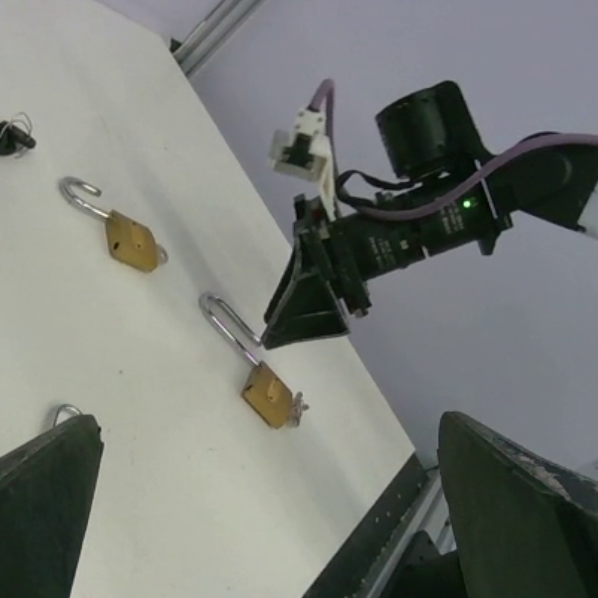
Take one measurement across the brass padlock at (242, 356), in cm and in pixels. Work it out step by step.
Physical span ~ 14.7 cm
Opposite edges: (200, 300), (294, 425)
Span in pixels = sqrt((294 - 200)**2 + (425 - 300)**2) = 156 px
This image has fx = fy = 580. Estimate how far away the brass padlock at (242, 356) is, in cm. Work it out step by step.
Distance = focal length * physical span / span in pixels = 580 * 14.7 / 156 = 54.7 cm
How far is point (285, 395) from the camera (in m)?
0.550
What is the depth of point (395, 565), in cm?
56.0
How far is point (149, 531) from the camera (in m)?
0.357
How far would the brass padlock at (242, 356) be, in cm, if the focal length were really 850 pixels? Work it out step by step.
Distance = focal length * physical span / span in pixels = 850 * 14.7 / 156 = 80.1 cm
